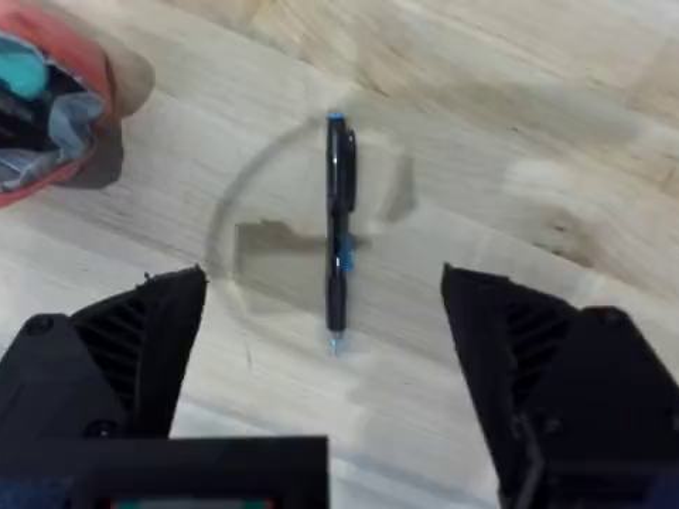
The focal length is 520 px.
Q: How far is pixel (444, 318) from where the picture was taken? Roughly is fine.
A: 32 centimetres, roughly.
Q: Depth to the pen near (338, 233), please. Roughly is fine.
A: Maybe 31 centimetres.
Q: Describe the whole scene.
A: A black pen with blue accents lies on a light wooden surface between the two black jaws of a gripper. At the upper left, part of an open reddish pouch with a grey lining is visible, with dark and teal items inside. Soft shadows fall across the wood.
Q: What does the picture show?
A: A gripper's black jaws are positioned on either side of a black and blue pen on a wooden surface, with a reddish pouch in the corner.
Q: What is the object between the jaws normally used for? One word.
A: Writing
